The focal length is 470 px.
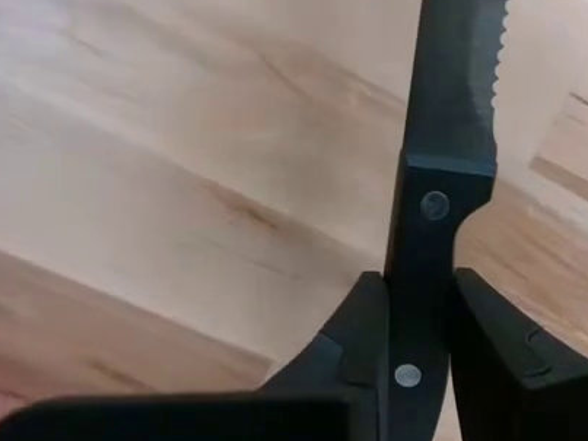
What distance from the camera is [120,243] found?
142 mm

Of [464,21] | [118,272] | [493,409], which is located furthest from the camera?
[118,272]

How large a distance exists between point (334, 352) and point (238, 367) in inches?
3.47

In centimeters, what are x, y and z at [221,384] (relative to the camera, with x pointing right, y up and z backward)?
(-2.2, -5.0, -15.2)

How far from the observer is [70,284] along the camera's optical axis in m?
0.145

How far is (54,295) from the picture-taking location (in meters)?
0.147

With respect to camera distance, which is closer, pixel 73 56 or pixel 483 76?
pixel 483 76

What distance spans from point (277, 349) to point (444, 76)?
0.312ft

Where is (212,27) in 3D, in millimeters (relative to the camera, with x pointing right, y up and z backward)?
(-20, 50, -125)

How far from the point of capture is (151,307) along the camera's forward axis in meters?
0.146

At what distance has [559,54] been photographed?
120 mm

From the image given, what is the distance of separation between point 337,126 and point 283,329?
62mm

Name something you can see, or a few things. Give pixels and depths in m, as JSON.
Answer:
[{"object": "knife", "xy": [454, 119], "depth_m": 0.091}]

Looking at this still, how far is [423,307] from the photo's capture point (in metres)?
0.095

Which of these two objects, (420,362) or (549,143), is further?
(549,143)

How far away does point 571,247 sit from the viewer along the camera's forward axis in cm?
13.4

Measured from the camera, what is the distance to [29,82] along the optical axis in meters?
0.132

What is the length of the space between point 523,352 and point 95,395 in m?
0.133
